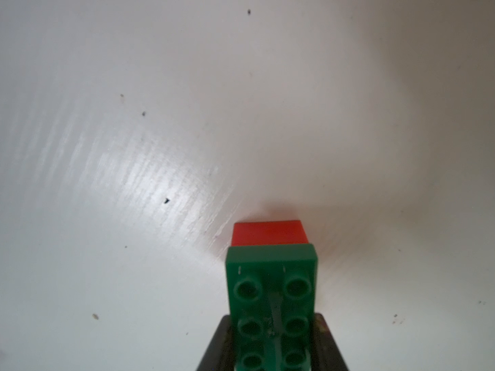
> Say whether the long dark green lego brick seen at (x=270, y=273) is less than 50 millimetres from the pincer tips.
Yes.
